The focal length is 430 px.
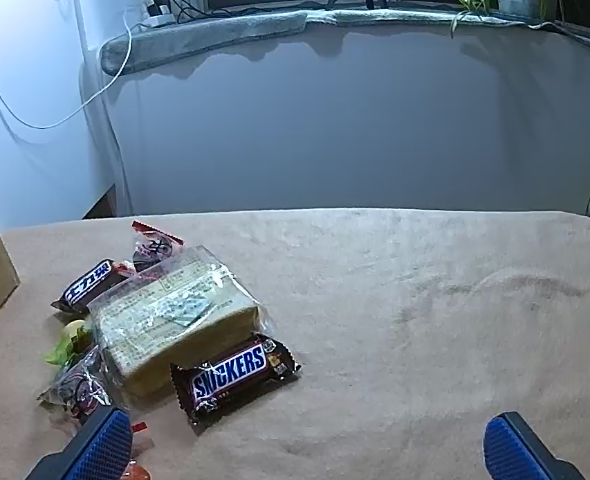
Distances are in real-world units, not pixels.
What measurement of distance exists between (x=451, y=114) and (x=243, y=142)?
0.418 m

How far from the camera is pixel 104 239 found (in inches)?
17.44

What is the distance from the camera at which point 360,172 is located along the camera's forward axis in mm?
857

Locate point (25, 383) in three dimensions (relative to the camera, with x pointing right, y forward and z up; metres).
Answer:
(-0.212, 0.271, -0.105)

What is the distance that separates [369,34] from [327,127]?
20.2 centimetres

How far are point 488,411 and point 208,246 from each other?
0.291 meters

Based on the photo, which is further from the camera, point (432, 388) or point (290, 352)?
point (290, 352)

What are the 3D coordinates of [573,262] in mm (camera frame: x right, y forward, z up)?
(263, 342, -14)

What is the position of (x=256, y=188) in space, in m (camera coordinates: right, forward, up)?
(-0.080, 0.898, 0.109)

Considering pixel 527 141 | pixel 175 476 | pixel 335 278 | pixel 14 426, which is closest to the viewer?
pixel 175 476

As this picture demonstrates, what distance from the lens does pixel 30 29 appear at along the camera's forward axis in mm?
579

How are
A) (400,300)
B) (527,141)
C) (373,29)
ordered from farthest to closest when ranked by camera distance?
(527,141) → (373,29) → (400,300)

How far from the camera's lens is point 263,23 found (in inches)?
28.34

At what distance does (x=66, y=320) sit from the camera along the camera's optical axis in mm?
334

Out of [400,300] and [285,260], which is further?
[285,260]

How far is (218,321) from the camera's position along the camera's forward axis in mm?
279

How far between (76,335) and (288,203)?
2.163ft

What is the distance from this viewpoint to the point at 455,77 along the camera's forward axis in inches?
28.95

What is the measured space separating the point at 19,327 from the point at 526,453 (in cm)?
39.9

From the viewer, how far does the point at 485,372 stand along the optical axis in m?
0.253

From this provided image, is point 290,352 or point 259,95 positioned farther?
point 259,95

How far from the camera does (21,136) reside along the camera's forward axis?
1.965ft

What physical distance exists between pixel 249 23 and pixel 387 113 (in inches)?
12.35
